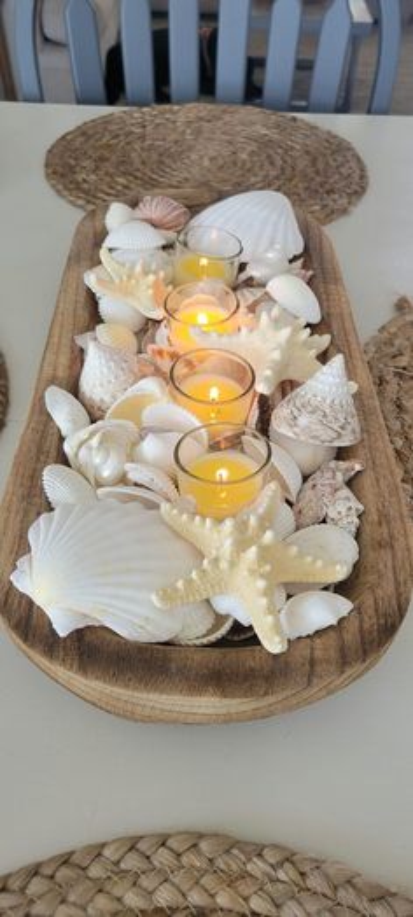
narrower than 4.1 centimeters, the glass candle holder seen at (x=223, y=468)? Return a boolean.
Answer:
false
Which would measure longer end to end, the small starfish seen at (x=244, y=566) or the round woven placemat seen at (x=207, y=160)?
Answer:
the round woven placemat
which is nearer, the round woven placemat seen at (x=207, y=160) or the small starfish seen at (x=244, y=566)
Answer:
the small starfish
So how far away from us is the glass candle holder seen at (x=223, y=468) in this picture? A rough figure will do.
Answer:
88 centimeters
